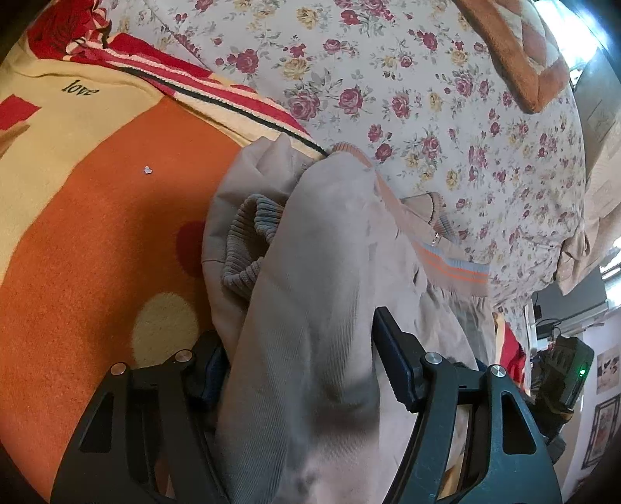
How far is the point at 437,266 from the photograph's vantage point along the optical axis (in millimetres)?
274

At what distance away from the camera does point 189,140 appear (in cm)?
14.6

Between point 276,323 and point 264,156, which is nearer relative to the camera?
point 276,323

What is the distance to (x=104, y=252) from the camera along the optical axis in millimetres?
81

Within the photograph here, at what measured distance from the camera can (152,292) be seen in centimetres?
9.2

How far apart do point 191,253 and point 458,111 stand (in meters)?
0.33

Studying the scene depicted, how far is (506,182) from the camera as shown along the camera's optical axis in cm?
29.5

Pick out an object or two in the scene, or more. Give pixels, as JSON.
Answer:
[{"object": "orange blanket", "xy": [97, 240]}, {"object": "ribbed cuff", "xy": [248, 240]}]

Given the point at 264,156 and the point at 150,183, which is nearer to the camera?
the point at 150,183

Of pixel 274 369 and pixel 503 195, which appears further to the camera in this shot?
pixel 503 195

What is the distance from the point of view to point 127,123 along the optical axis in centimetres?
11.2

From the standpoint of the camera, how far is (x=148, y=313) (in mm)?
87

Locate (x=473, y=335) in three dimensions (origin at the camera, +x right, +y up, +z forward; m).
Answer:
(0.229, -0.111, 0.260)

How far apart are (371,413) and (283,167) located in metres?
0.15

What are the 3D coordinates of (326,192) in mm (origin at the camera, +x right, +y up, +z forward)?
(8, 28, 104)

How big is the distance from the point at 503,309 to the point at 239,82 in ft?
2.40

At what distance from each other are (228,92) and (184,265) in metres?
0.17

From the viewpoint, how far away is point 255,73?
0.18 metres
